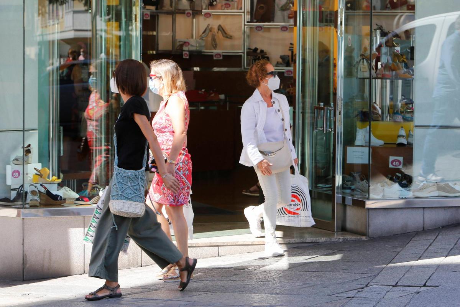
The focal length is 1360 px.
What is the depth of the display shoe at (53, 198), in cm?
1239.1
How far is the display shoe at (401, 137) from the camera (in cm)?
1485.2
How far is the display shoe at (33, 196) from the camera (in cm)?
1234.4
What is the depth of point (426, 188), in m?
14.602
